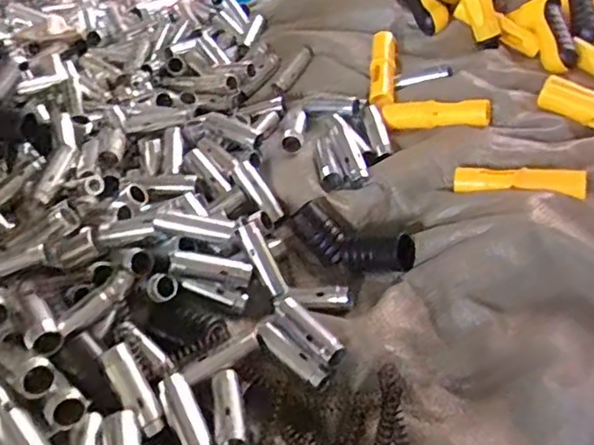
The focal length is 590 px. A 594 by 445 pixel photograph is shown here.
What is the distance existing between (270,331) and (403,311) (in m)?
0.11

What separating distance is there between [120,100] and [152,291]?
0.30 metres

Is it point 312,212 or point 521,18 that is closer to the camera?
point 312,212

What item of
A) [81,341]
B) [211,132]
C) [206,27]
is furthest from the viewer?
[206,27]

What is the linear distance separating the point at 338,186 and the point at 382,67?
197 millimetres

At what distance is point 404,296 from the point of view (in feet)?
1.66

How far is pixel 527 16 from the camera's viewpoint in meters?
0.73

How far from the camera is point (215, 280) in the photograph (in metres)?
0.53

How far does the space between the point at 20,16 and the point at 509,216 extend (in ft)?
2.65

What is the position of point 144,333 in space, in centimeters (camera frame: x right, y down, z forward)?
(-12.9, 9.3, 51.6)

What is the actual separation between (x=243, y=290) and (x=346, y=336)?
4.38 inches

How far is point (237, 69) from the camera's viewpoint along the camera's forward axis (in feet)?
2.46

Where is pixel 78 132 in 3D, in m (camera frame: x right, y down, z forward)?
(-0.241, -0.101, 0.662)

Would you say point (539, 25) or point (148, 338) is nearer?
point (148, 338)

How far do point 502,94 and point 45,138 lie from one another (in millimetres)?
504

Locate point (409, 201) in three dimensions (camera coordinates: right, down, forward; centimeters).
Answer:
(11.3, -2.2, 58.9)

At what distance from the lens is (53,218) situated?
0.53 metres

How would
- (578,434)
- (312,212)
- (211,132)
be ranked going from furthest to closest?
(211,132)
(312,212)
(578,434)

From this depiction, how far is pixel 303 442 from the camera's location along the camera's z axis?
44.9 cm

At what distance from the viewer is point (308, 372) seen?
0.47 m

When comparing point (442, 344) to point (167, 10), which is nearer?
point (442, 344)

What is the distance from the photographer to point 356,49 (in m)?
0.77

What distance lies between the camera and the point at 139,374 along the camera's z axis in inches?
17.63
